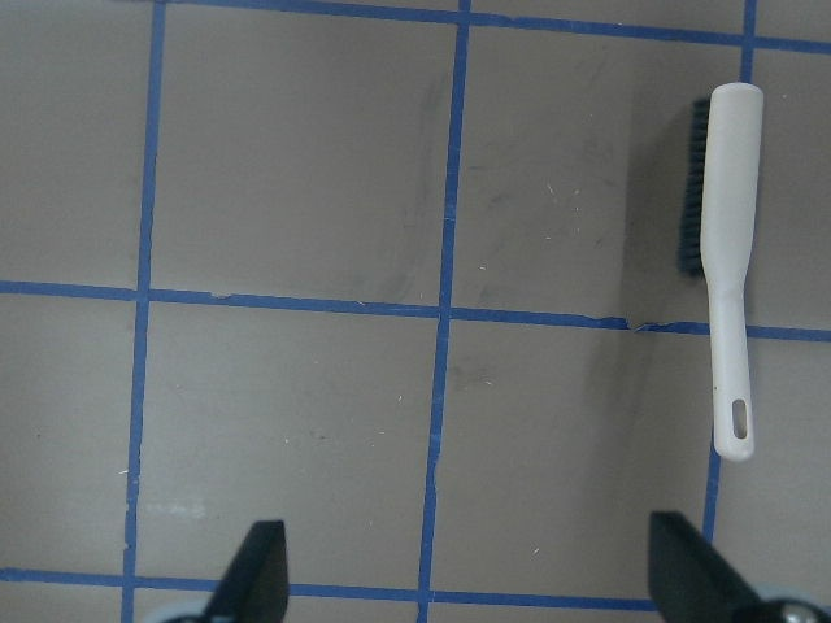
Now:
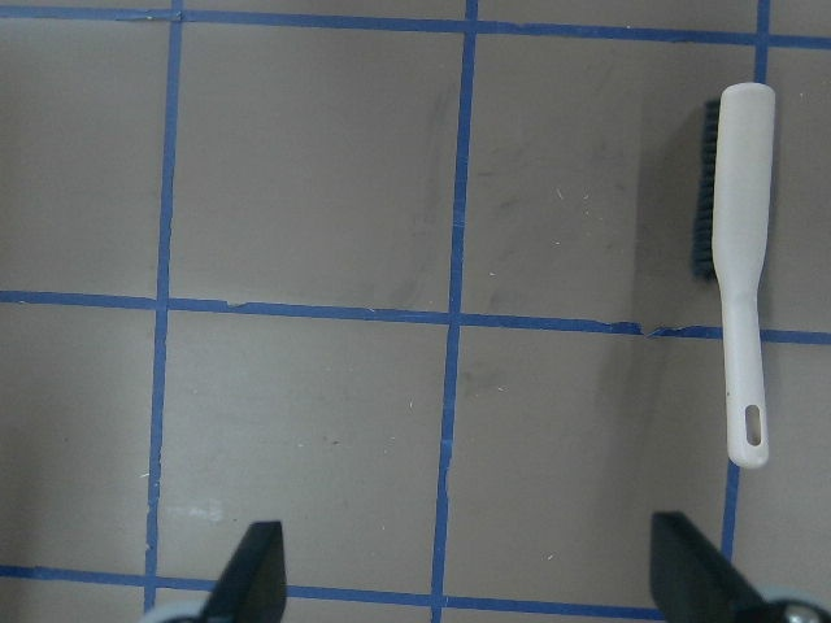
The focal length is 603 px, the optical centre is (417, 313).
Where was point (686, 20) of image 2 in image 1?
[675, 19]
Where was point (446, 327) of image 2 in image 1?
[435, 321]
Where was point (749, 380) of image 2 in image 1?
[736, 375]
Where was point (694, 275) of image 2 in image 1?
[680, 272]
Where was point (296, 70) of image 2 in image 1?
[285, 57]
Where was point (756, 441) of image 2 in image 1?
[742, 435]
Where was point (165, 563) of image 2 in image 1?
[144, 563]
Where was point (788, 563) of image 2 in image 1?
[766, 553]
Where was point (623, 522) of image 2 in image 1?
[609, 515]
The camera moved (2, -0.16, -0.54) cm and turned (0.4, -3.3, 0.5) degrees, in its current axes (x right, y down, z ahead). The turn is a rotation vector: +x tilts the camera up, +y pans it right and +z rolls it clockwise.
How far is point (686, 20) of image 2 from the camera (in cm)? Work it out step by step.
Match in image 1: (675, 19)
Lens distortion: small
With the camera's turn undone = (675, 19) rotated by (-0.4, 3.3, -0.5) degrees = (714, 14)
Shift in x = 714 - 686 = 28 px
Pixels from centre = 714 - 417 = 297 px
Depth = (focal length * move right - pixels from centre * move ahead) / shift = (603 * 2 - 297 * (-0.54)) / 28 = (1206 - (-160.38)) / 28 = 1366.38 / 28 = 48.8 cm
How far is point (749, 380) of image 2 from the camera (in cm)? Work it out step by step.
Match in image 1: (736, 375)
Lens distortion: small
With the camera's turn undone = (736, 375) rotated by (-0.4, 3.3, -0.5) degrees = (783, 378)
Shift in x = 783 - 749 = 34 px
Pixels from centre = 783 - 417 = 366 px
Depth = (focal length * move right - pixels from centre * move ahead) / shift = (603 * 2 - 366 * (-0.54)) / 34 = (1206 - (-197.64)) / 34 = 1403.64 / 34 = 41.3 cm
